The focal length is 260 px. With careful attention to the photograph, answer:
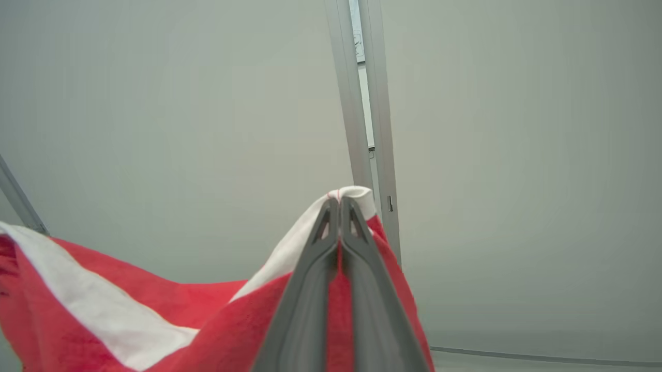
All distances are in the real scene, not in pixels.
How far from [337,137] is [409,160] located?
0.15 m

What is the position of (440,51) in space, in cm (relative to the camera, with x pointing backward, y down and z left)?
(-41.1, -21.7, -17.9)

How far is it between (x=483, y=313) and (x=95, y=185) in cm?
103.1

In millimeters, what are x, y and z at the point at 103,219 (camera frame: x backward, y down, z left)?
(-708, 100, 648)

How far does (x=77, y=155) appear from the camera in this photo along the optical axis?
63.3 centimetres

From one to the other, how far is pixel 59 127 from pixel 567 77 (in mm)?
1075

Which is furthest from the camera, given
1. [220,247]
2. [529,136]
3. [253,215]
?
[220,247]

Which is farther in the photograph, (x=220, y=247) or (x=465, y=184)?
(x=220, y=247)

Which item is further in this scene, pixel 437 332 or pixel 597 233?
pixel 437 332

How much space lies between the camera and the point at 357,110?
475 millimetres

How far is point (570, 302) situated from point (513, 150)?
0.38 metres

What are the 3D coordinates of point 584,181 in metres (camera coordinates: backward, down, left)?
(-0.435, -0.006, -0.450)

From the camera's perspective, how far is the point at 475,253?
1.751 ft

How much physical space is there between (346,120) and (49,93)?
0.72 metres

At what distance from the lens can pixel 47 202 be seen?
729 mm

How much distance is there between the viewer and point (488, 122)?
1.426ft

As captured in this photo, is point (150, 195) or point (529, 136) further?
point (150, 195)

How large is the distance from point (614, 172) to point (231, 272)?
84.6cm

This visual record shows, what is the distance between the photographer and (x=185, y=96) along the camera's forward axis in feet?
1.71

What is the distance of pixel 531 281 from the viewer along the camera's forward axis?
20.85 inches

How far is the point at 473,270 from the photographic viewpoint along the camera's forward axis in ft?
1.80

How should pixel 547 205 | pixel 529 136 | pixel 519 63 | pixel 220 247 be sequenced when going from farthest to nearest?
pixel 220 247 > pixel 547 205 > pixel 529 136 > pixel 519 63

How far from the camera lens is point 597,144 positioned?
0.41 meters
